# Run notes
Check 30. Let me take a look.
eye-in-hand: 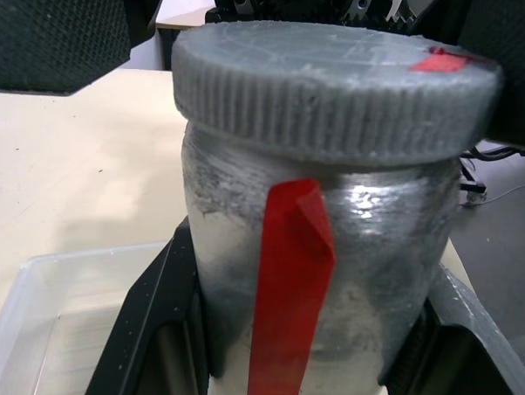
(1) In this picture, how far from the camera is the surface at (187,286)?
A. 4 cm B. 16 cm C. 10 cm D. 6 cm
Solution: D.
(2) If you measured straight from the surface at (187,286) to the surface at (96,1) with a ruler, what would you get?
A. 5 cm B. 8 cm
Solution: A.
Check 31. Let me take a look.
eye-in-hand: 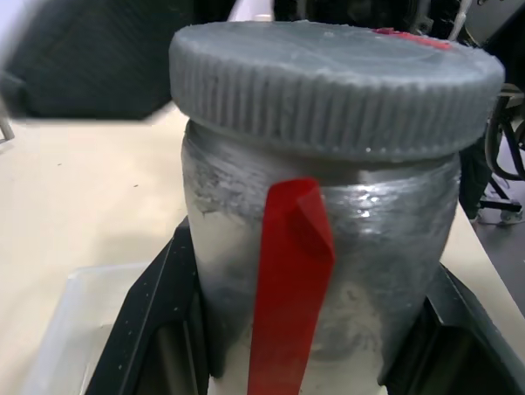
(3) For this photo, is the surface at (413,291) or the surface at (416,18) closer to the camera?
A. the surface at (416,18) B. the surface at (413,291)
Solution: B.
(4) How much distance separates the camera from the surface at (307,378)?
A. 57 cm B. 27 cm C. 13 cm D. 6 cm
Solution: D.
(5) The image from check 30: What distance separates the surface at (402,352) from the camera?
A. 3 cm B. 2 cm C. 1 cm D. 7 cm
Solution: D.
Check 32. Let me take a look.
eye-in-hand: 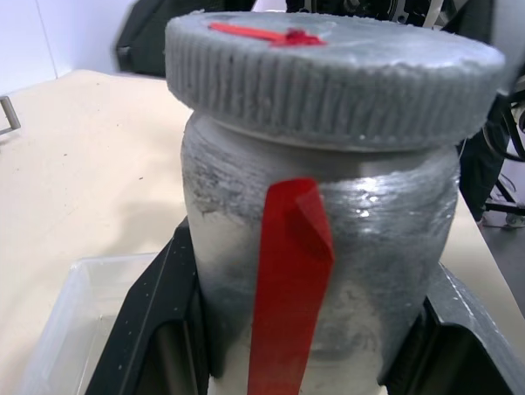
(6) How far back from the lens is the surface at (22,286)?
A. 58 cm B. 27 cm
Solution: B.
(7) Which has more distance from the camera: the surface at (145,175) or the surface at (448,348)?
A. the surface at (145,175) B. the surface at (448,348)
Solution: A.
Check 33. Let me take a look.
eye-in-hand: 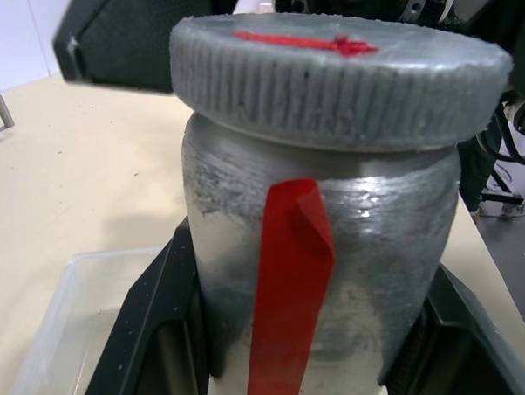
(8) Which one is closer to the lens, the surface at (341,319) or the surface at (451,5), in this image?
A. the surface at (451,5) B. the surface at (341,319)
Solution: B.
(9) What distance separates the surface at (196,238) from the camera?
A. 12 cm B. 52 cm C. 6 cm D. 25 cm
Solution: C.
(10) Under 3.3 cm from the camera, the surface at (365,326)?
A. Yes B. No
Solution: B.
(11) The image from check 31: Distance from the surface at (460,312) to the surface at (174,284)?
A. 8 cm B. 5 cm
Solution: B.
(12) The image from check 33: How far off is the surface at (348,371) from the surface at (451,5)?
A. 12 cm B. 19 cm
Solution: A.
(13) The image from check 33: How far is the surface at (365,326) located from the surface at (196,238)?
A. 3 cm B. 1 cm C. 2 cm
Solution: A.
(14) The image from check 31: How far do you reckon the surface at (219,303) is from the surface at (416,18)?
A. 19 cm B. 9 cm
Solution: B.
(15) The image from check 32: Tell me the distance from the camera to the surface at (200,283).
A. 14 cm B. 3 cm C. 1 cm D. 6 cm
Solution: D.
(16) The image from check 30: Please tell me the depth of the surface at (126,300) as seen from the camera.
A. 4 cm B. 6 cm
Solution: B.
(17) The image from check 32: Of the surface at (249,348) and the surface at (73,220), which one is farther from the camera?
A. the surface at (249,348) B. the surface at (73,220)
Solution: B.
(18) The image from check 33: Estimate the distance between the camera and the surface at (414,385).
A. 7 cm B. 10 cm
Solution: A.
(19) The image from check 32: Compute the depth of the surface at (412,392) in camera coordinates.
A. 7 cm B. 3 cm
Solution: A.
